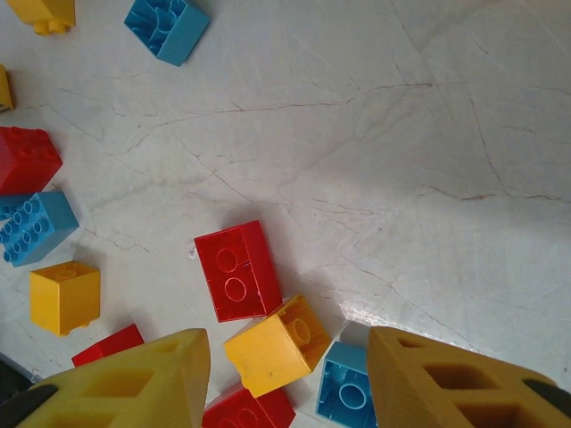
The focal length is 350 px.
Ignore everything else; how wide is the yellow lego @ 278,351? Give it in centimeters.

3.1 centimeters

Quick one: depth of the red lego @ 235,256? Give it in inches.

7.2 inches

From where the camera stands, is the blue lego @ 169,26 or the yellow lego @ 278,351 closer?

the yellow lego

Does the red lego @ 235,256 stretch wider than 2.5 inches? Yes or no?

no

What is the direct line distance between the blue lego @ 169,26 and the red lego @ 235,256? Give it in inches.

5.2 inches

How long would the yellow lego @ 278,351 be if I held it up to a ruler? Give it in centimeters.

4.8 centimeters

